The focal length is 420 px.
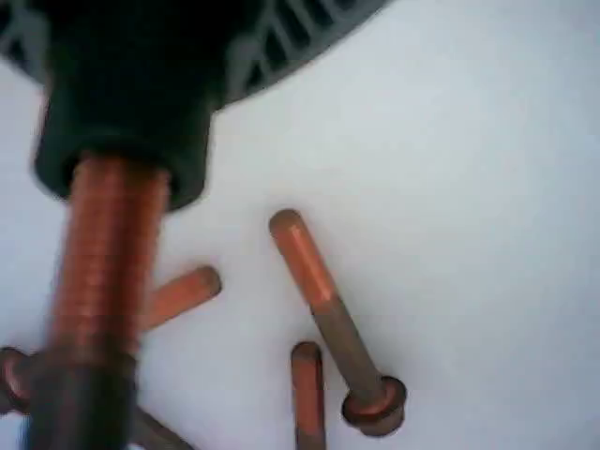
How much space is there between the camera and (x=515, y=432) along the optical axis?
0.201 meters

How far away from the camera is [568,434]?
0.200 meters

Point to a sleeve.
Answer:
(123, 104)
